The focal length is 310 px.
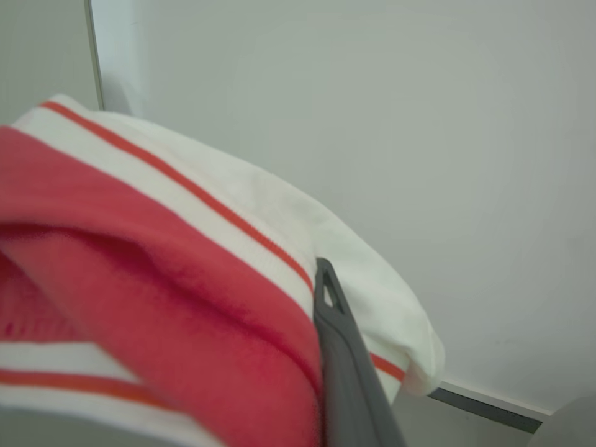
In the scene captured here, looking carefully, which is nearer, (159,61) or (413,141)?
(413,141)

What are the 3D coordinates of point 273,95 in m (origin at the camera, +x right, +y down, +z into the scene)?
(-0.044, -0.228, 0.563)

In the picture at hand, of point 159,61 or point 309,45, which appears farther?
point 159,61

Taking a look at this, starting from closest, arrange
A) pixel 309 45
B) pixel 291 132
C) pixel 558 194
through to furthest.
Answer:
1. pixel 558 194
2. pixel 309 45
3. pixel 291 132

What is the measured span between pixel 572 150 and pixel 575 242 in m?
0.13

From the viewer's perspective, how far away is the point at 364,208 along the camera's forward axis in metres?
0.55

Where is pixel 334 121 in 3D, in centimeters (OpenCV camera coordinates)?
(6.1, -17.3, 52.7)

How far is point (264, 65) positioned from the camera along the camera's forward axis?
0.55m

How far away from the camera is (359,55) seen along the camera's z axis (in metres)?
0.47

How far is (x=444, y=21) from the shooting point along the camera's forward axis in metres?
0.41

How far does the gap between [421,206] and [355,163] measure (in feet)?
0.44

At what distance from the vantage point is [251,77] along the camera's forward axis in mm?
570

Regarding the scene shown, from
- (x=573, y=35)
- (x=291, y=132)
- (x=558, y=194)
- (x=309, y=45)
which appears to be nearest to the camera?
(x=573, y=35)

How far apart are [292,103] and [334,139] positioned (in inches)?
3.79

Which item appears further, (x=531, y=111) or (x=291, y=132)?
(x=291, y=132)

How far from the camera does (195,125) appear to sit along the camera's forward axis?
685 millimetres

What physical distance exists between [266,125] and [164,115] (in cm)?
26.1

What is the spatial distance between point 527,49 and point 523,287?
34.9 cm

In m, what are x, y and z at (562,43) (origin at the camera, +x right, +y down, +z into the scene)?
(0.339, -0.233, 0.374)

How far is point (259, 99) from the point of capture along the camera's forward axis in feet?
1.93

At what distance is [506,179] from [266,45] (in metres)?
0.44

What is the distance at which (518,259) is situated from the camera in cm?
46.2

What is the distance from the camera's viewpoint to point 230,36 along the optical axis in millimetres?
550
